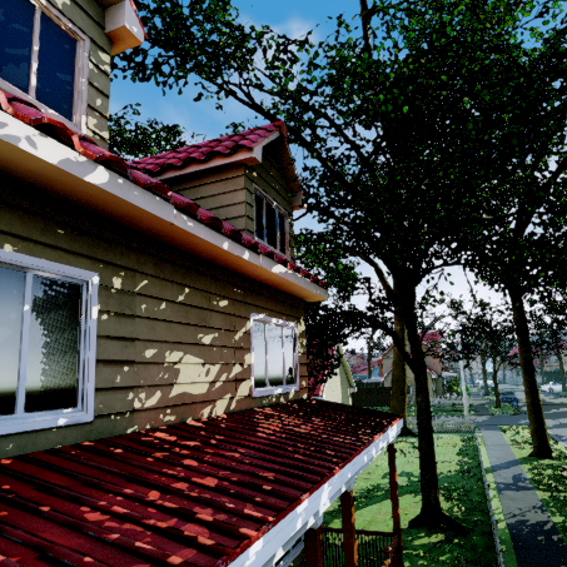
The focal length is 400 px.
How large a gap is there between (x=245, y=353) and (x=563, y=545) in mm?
9516

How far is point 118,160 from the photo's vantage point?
384 cm

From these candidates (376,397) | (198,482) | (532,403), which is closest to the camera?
(198,482)

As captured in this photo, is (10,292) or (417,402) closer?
(10,292)

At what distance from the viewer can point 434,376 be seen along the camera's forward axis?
158ft

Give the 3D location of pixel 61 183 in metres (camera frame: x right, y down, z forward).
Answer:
(-1.82, -0.82, 3.62)

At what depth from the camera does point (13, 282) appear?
11.4ft

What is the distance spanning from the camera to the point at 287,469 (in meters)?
3.61

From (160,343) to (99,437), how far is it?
1.23 meters

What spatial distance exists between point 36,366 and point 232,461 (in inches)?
72.4

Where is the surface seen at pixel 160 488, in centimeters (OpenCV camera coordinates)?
(-86, 147, 286)

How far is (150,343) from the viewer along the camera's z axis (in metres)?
4.65

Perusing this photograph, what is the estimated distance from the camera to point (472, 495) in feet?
42.6

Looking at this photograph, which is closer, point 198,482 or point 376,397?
point 198,482

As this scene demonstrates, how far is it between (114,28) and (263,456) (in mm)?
4746

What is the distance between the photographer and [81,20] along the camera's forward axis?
445 cm

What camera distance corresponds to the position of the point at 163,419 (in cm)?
463

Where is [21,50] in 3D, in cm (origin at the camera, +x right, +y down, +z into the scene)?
(-223, -200, 386)

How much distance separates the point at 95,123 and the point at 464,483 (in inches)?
638

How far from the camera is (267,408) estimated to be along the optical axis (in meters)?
6.62

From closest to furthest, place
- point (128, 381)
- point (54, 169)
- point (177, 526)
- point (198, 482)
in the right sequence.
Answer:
point (177, 526)
point (198, 482)
point (54, 169)
point (128, 381)

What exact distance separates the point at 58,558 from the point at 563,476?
18.7 metres

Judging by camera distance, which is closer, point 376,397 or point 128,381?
point 128,381
